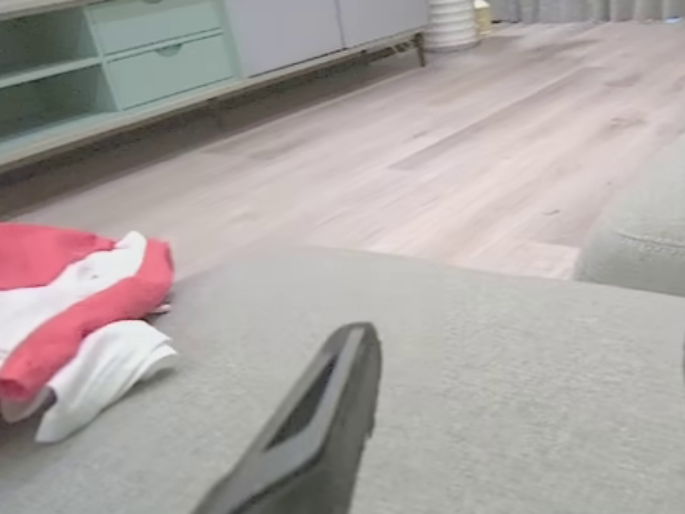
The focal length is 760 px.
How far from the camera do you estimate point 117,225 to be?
1.942 meters

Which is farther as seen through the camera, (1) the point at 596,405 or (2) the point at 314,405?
(1) the point at 596,405

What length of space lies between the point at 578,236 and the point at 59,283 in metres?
1.068

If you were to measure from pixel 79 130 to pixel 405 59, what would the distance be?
1.659 meters

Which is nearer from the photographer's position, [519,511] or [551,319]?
[519,511]

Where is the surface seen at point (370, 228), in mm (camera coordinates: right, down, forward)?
(60, -58, 1608)

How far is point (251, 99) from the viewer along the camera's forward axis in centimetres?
307.9

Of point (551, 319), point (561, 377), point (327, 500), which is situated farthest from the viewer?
point (551, 319)

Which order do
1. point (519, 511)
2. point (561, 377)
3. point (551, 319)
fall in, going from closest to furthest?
point (519, 511) < point (561, 377) < point (551, 319)

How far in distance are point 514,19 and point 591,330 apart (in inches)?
155.01

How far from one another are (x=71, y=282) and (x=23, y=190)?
2017 millimetres

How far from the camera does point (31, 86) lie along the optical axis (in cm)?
236.9

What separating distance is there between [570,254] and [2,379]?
1.094 meters

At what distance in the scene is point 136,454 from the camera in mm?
365

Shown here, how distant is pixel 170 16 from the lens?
2.379 m

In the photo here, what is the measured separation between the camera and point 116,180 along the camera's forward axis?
2.322m

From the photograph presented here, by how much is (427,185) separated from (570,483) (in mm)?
1555

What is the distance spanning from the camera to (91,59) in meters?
2.260

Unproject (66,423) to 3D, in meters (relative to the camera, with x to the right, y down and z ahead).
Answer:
(-0.127, 0.080, 0.394)

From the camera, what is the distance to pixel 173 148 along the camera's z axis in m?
2.564

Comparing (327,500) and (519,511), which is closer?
(327,500)

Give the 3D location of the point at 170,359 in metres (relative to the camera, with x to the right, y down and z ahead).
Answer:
(-0.088, 0.055, 0.429)

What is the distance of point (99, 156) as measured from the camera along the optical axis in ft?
8.646
